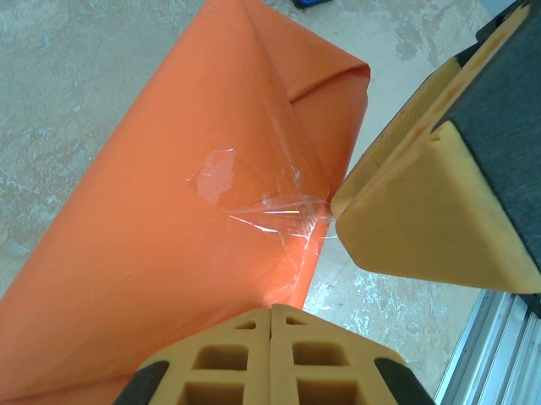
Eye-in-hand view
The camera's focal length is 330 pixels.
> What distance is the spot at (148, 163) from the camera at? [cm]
8.9
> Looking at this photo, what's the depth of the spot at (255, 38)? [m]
0.113
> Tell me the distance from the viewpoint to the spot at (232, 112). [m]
0.102
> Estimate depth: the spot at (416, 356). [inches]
11.8
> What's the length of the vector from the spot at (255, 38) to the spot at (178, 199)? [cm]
6.4
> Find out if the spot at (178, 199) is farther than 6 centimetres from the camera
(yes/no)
Yes.
